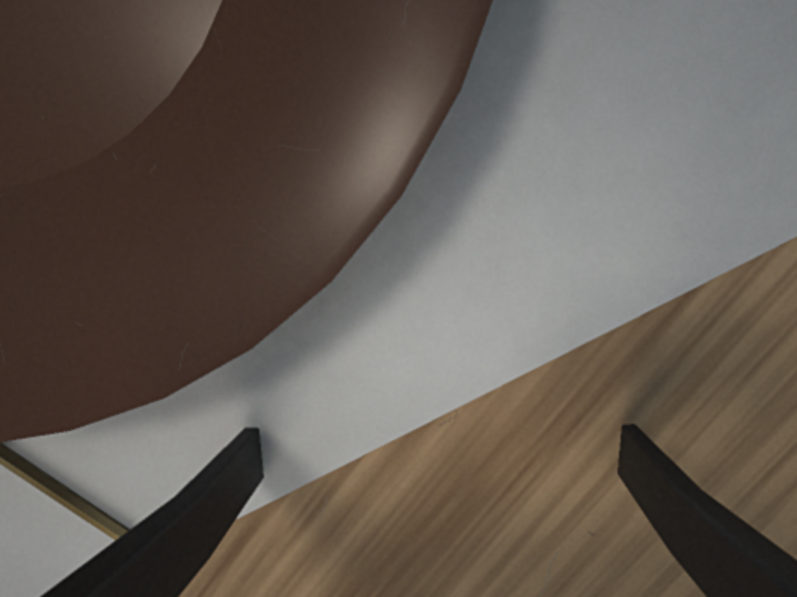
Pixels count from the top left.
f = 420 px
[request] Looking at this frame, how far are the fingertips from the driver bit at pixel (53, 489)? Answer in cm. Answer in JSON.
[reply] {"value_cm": 10.3}
